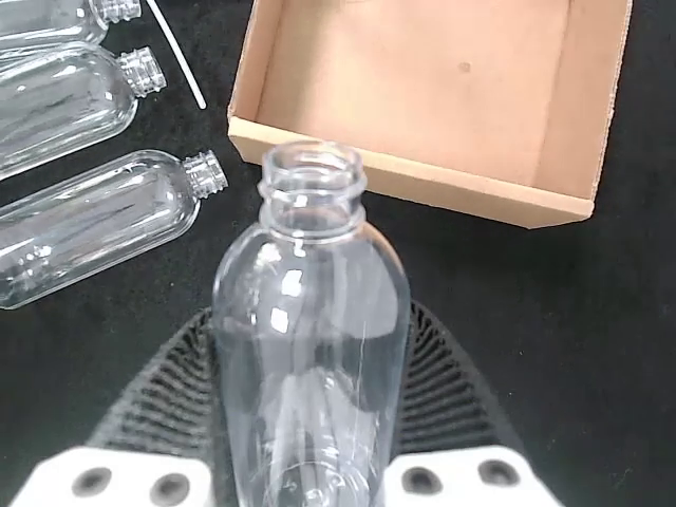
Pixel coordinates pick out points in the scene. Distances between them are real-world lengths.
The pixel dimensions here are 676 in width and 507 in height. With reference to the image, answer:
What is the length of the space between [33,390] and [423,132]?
0.750 ft

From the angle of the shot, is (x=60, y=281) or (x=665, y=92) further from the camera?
(x=665, y=92)

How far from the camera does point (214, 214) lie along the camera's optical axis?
0.786 ft

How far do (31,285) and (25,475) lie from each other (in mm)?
96

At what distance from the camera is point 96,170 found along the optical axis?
21.7 centimetres

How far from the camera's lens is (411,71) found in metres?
0.247

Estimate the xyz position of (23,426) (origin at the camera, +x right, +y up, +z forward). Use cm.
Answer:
(-14.7, -8.5, 22.9)

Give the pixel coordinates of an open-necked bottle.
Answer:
(312, 243)

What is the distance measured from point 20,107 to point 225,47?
0.097 metres

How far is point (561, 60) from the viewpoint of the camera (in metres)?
0.250

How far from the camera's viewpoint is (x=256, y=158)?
22.6 centimetres

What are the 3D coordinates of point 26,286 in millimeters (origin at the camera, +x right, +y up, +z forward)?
(-131, -17, 206)

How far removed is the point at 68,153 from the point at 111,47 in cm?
5.8

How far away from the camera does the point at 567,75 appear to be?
0.240 meters

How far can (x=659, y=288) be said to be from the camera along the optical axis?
25.4cm

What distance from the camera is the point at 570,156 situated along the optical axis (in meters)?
0.222
